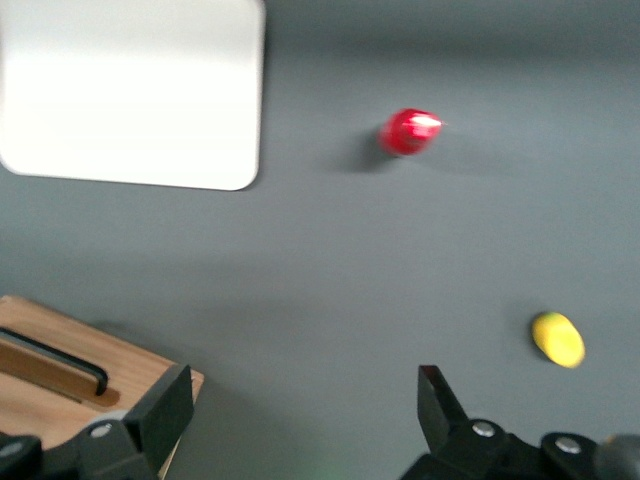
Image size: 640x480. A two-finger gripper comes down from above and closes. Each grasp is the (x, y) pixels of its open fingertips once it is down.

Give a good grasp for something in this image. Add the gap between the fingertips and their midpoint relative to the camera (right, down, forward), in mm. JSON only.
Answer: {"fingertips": [[381, 123], [453, 135]], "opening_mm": 76, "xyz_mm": [96, -114, 397]}

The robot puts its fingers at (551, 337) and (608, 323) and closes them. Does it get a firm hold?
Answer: No

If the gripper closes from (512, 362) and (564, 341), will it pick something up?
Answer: No

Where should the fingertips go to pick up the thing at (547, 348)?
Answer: [[529, 354], [579, 321]]

